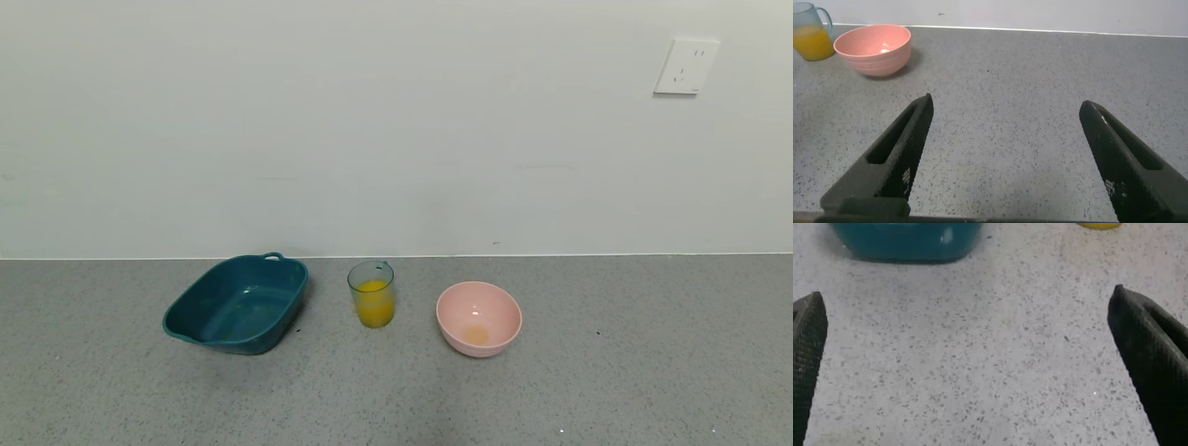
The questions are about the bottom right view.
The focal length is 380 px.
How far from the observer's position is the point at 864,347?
1.133 ft

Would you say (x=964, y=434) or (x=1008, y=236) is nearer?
(x=964, y=434)

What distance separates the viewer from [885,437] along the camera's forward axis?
0.286m

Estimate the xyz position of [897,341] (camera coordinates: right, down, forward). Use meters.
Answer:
(-0.088, 0.007, 0.352)

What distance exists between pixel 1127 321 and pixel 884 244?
1.093ft

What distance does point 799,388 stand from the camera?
92 millimetres

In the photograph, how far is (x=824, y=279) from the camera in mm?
409

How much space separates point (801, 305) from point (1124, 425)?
0.271 m

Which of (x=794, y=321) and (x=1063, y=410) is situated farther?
(x=1063, y=410)

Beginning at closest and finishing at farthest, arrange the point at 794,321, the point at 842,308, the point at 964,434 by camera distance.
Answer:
1. the point at 794,321
2. the point at 964,434
3. the point at 842,308

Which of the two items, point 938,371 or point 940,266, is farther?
point 940,266

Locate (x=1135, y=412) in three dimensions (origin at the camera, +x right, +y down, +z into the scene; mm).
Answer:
(112, 60, 318)

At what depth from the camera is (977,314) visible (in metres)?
0.383

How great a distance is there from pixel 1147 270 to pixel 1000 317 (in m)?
0.183

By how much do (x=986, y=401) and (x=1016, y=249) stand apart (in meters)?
0.219

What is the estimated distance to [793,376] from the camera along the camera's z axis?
88 millimetres

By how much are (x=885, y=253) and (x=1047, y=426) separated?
251mm

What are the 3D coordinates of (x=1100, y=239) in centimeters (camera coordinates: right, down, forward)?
(13.2, -11.6, 48.4)

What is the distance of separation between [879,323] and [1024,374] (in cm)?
14.8

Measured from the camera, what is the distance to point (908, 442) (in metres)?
0.285

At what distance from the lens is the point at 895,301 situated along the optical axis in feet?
1.280

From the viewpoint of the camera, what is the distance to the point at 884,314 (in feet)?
1.231

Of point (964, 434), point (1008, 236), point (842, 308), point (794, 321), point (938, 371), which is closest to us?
point (794, 321)
